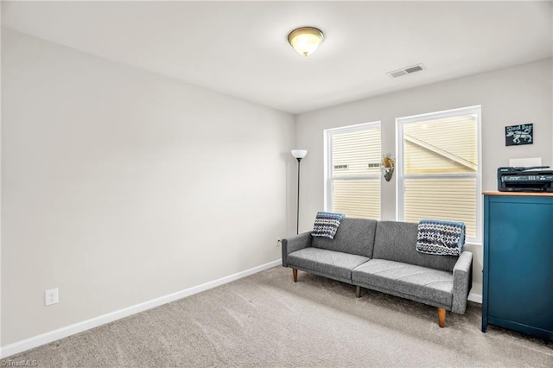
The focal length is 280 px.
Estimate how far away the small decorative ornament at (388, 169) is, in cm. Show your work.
Endpoints: (388, 153), (388, 182)
Physical size ≈ 37.2 cm
Size in pixels = 182 - 153 = 29 px
Depth = focal length · physical size / size in pixels = 280 · 37.2 / 29 = 359.2 cm
